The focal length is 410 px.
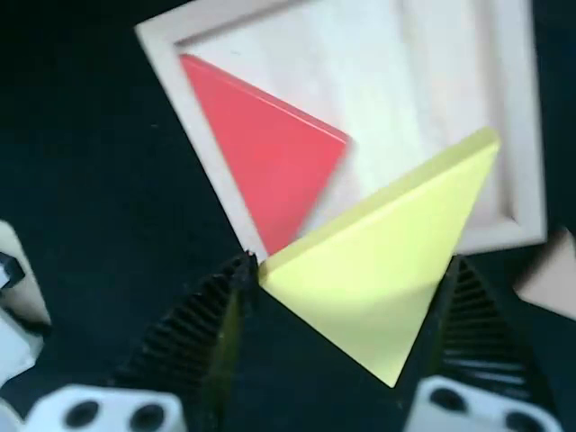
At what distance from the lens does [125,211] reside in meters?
0.189

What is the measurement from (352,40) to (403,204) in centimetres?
7.1

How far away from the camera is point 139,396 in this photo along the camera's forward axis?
76 millimetres

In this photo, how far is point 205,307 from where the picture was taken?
106 mm

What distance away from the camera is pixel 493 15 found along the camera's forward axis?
5.45 inches

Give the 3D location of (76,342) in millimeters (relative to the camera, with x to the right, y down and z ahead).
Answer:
(-119, 77, 237)

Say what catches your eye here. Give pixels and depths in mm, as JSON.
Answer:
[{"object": "yellow triangle", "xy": [382, 274], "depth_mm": 117}, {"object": "red triangle", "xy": [262, 148], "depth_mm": 166}]

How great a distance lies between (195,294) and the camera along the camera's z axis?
0.357 ft

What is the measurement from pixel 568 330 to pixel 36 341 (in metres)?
0.285

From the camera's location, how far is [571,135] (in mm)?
159

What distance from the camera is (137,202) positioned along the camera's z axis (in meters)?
0.186

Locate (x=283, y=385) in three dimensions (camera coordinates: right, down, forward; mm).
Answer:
(0, 105, 245)

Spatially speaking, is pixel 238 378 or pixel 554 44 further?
pixel 238 378

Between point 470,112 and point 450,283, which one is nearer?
point 450,283

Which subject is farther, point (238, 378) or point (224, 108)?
point (238, 378)

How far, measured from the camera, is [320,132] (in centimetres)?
16.1

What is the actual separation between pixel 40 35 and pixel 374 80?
0.411 feet

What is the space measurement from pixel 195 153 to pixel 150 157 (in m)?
0.020
